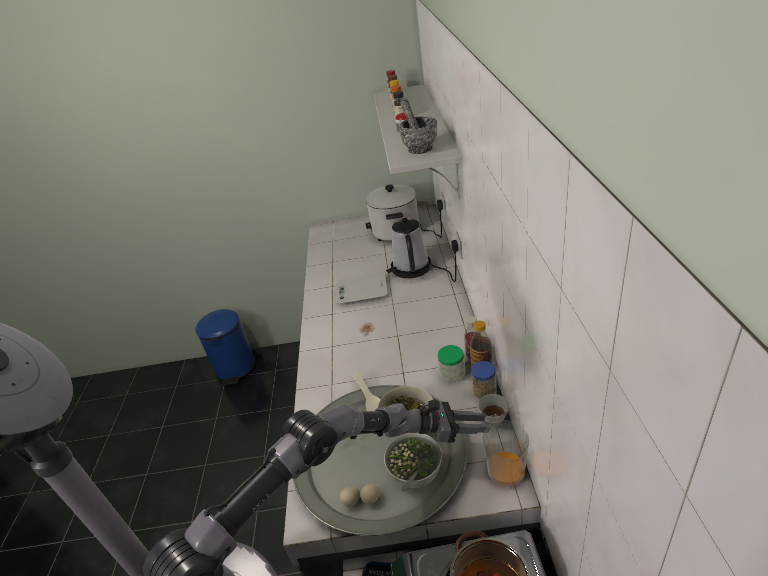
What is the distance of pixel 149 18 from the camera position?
2.222m

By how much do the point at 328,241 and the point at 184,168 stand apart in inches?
31.40

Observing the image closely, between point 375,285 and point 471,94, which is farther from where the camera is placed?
point 375,285

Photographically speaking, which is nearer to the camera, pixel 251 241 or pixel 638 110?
pixel 638 110

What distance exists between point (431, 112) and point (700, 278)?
1752 mm

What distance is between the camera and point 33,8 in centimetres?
216.9

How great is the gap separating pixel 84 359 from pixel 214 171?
1579mm

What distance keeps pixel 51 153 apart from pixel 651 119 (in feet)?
9.061

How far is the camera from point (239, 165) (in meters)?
2.623

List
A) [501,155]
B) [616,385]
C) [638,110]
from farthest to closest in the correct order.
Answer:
1. [501,155]
2. [616,385]
3. [638,110]

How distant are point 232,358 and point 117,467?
30.95 inches

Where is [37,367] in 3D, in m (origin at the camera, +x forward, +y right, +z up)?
(0.828, -0.547, -0.125)

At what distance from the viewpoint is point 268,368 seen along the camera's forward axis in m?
3.149

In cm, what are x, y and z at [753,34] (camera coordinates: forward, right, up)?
(38.4, 27.0, 18.5)

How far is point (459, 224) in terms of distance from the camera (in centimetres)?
204.3

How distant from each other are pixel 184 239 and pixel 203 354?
0.836 m

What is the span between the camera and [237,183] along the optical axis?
267.6cm

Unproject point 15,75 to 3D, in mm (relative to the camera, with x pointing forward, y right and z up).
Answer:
(2309, -1621, 935)

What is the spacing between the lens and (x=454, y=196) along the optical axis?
2.055m

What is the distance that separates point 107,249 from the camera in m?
2.837

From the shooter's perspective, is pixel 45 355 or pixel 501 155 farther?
pixel 501 155

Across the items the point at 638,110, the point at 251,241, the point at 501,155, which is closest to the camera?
the point at 638,110

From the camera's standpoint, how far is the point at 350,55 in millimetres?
2366
